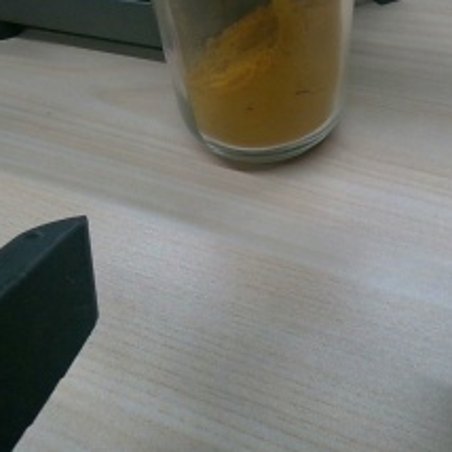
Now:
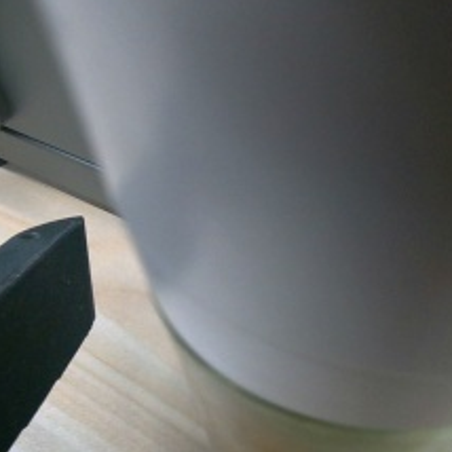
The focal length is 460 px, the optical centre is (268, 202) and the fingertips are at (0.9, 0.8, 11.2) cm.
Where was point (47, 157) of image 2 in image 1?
[67, 5]
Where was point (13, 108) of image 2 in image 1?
out of view
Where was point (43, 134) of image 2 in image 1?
out of view
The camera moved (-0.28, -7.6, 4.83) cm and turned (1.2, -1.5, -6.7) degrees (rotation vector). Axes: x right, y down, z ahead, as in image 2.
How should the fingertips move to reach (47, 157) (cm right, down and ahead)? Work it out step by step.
Match in image 1: (67, 5)
Lens distortion: small
Corrected for the turn = (67, 5) rotated by (-1.2, 1.5, 6.7) degrees = (106, -3)
Shift in y = -3 − 157 = -160 px
Pixels from centre = -3 − 202 = -205 px
Depth = (focal length × move down − pixels from centre × move ahead) / shift = (460 × (-7.6) − (-205) × 4.83) / (-160) = (-3496 − (-990.15)) / (-160) = -2505.85 / (-160) = 15.7 cm
Right of the camera = (x − centre x) × depth / focal length = (47 − 268) × 15.7 / 460 = -7.5 cm
Down from the camera = (y − centre y) × depth / focal length = (157 − 202) × 15.7 / 460 = -1.5 cm
Offset = (right, down, depth) − fingertips = (-7.5, -1.5, 15.7) − (0.9, 0.8, 11.2) = (-8.4, -2.3, 4.5) cm
Between the fingers? no
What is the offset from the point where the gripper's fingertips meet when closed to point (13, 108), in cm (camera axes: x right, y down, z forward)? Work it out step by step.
Match in image 1: out of view, so can't triangulate
Depth ≈ 13.8 cm
Right of the camera = (x − centre x) × depth / focal length = (13 − 268) × 13.8 / 460 = -7.7 cm
Down from the camera = (y − centre y) × depth / focal length = (108 − 202) × 13.8 / 460 = -2.8 cm
Offset = (right, down, depth) − fingertips = (-7.7, -2.8, 13.8) − (0.9, 0.8, 11.2) = (-8.6, -3.6, 2.6) cm
Between the fingers? no
